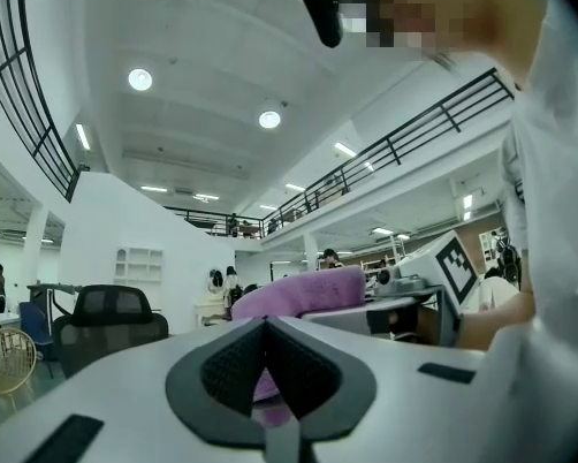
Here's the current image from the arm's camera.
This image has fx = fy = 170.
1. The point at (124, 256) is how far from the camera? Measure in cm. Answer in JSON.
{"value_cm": 229.3}
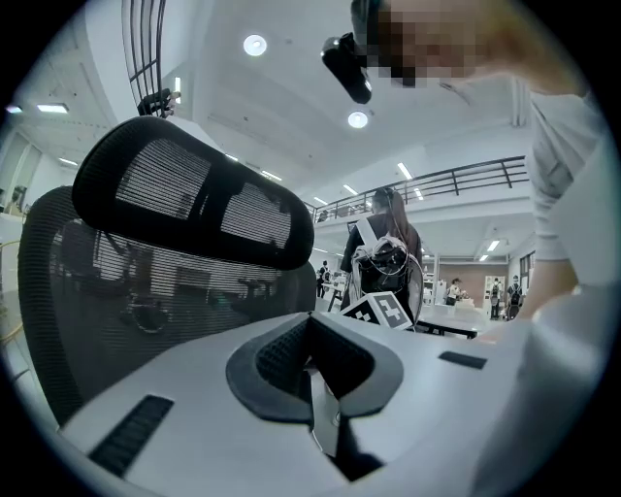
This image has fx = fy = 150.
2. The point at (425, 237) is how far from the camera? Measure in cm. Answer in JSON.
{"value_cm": 347.8}
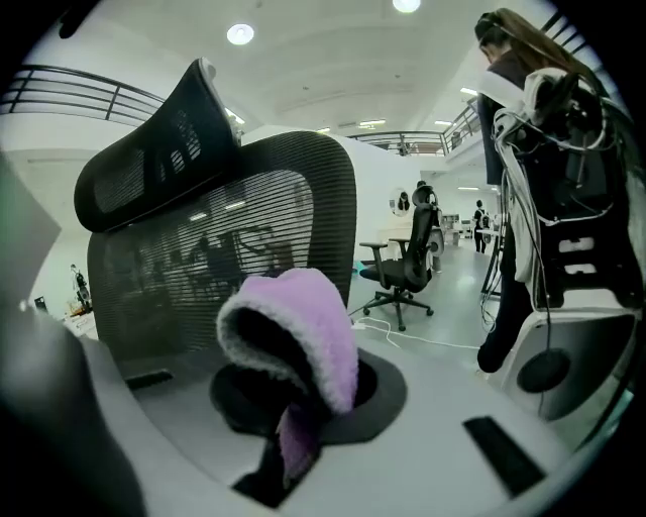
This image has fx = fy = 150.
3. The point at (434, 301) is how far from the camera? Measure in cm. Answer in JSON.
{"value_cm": 130.6}
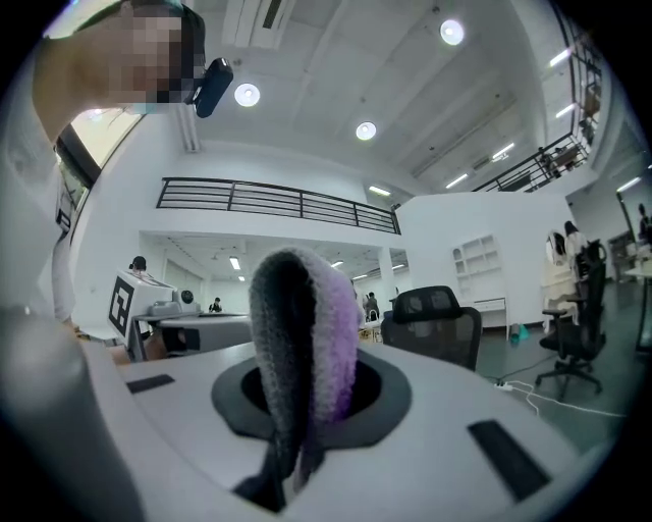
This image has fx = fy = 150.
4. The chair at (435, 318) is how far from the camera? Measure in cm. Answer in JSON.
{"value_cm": 59.6}
